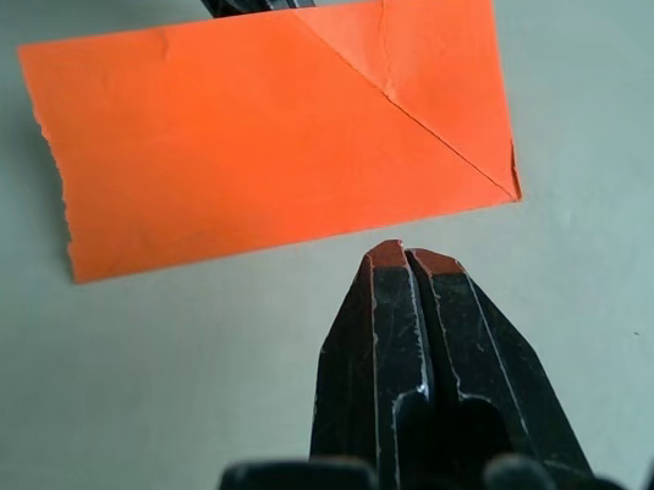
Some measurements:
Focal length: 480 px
Q: How far should the jaws open to grab the paper? Roughly is fine.
A: ~3 in
Q: What's the real length of the paper, longest dimension? Roughly is fine.
A: ~5 in
Q: How far does the paper lie from the point of view of this shot? Roughly is fine.
A: ~6 in
